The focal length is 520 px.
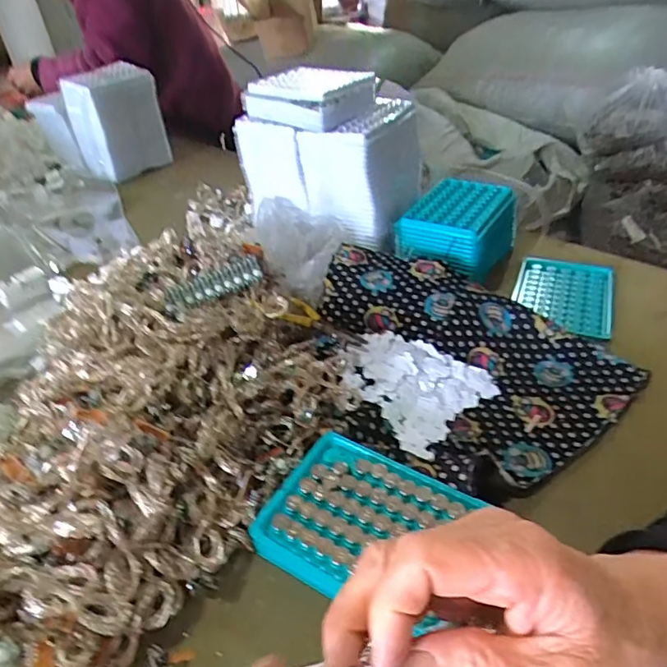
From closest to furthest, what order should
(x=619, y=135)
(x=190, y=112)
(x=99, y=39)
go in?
(x=99, y=39), (x=190, y=112), (x=619, y=135)

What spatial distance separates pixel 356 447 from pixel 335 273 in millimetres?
210

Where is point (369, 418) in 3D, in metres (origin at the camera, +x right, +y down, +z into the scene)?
(0.029, 0.068, 0.418)

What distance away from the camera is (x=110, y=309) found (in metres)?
0.464

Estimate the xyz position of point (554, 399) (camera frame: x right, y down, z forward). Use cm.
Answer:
(18.3, 5.5, 43.4)

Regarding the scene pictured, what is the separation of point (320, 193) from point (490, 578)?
1.603ft

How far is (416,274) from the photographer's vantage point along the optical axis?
52.1 cm

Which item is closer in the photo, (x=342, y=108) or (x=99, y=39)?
(x=342, y=108)

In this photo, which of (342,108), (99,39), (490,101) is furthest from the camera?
(490,101)

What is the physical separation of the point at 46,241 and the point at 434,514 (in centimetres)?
66.5

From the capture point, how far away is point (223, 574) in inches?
13.47

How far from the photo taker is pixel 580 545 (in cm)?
35.1

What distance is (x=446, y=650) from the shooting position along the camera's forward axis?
0.182m

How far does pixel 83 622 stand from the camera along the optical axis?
0.918 ft

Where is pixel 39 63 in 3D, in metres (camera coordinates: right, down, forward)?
(-0.704, -0.647, 1.252)

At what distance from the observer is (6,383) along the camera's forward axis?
1.655 feet

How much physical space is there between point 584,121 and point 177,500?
2035mm

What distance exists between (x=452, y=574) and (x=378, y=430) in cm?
23.3

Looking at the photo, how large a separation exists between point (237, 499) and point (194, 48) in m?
1.218

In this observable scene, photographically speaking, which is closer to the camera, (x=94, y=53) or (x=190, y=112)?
(x=94, y=53)

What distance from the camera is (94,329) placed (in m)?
0.466

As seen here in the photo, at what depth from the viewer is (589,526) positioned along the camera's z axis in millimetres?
355

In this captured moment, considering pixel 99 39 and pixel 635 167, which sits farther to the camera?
pixel 635 167
